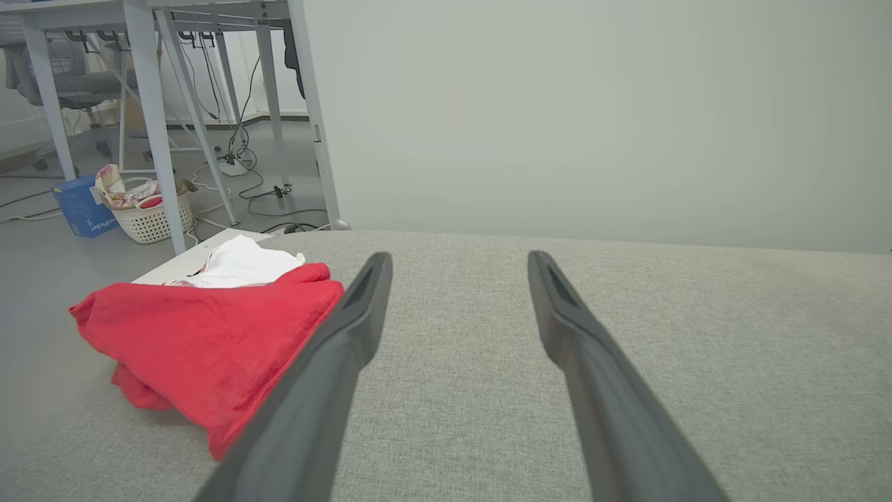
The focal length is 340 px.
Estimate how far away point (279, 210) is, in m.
1.432
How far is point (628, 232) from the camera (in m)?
0.675
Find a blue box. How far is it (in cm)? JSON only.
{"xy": [91, 220], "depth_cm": 121.9}
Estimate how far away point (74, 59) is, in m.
1.736
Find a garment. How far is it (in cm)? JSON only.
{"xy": [203, 344], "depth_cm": 23.7}
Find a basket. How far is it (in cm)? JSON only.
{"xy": [143, 222], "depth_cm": 116.0}
